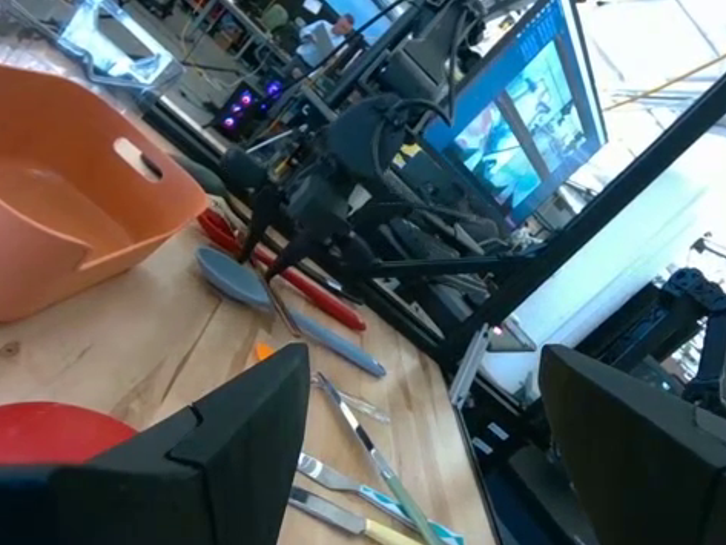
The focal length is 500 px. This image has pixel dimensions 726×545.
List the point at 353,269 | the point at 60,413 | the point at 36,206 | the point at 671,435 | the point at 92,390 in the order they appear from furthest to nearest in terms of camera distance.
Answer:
the point at 353,269 → the point at 36,206 → the point at 92,390 → the point at 60,413 → the point at 671,435

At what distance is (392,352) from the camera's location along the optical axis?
1.667 feet

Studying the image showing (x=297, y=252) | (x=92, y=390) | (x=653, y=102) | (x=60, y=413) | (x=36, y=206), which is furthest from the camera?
(x=653, y=102)

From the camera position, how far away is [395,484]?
13.68 inches

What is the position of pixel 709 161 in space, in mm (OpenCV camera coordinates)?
(2205, -703, 3053)

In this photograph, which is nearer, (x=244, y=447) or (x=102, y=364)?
(x=244, y=447)

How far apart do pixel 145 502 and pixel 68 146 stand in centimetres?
36.2

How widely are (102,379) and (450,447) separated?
312 millimetres

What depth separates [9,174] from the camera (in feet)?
1.020

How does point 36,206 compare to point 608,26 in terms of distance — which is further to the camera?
point 608,26

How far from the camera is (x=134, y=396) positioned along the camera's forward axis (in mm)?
251

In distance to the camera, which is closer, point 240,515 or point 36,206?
point 240,515

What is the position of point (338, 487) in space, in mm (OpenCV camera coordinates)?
(-15, 134, 309)

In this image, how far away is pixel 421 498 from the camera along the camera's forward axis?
36.3cm

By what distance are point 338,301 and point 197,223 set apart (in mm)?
151

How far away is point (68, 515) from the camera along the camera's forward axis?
3.8 centimetres

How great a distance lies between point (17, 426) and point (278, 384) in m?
0.170

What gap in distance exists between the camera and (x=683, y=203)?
9.698ft

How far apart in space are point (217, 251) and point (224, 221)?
0.046m

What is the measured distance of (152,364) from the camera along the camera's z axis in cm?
27.5

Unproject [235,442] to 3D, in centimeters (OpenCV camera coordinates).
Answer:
(-1.7, 2.3, 6.7)

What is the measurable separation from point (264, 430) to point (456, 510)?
0.356 metres

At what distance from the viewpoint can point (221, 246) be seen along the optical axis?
0.420 meters
